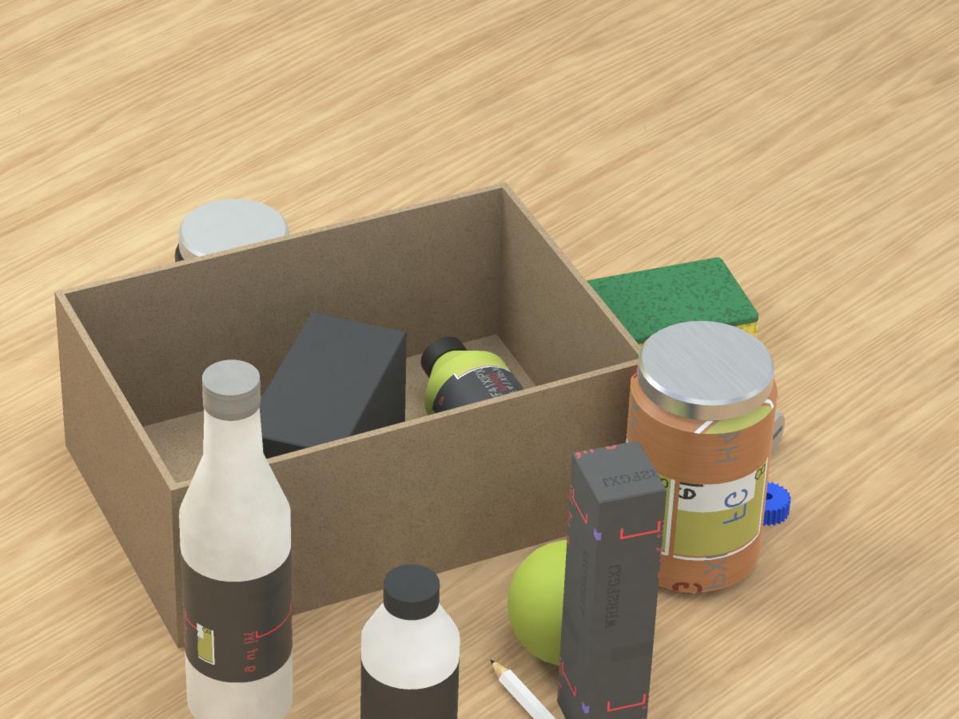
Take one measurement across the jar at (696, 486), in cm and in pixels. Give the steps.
Real span ≈ 16.2 cm
Opposite edges: (688, 592), (709, 321)
Span in the image = sqrt((709 - 688)^2 + (592 - 321)^2) = 272 px
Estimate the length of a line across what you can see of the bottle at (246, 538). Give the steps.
Real span ≈ 5.9 cm
Opposite edges: (180, 540), (290, 538)
Span in the image = sqrt((290 - 180)^2 + (540 - 538)^2) = 110 px
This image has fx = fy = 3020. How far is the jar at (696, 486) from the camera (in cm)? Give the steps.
Distance from the camera = focal length * real span / span in the image = 3020 * 16.2 / 272 = 179.9 cm
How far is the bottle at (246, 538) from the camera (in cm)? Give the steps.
Distance from the camera = focal length * real span / span in the image = 3020 * 5.9 / 110 = 162.0 cm
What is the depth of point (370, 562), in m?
1.77
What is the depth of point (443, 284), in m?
1.94
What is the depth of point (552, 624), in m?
1.70
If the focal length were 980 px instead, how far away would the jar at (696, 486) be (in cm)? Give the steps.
Distance from the camera = focal length * real span / span in the image = 980 * 16.2 / 272 = 58.4 cm
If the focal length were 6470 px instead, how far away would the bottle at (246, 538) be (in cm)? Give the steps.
Distance from the camera = focal length * real span / span in the image = 6470 * 5.9 / 110 = 347.0 cm
